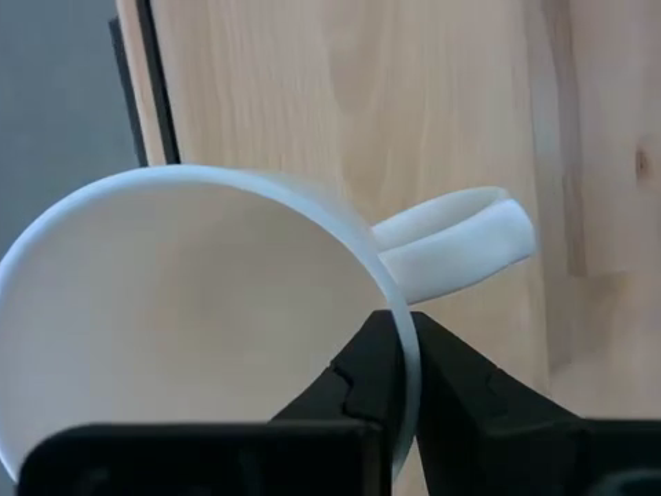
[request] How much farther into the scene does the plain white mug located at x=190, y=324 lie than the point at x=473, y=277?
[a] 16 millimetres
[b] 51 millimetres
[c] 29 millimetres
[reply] [c]
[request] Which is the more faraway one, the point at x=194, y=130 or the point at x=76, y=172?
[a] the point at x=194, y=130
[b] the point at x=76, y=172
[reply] [b]
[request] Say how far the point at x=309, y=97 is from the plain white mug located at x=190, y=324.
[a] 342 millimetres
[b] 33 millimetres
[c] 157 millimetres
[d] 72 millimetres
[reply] [c]
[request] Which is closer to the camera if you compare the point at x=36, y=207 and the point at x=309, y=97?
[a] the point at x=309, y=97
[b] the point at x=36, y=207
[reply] [a]
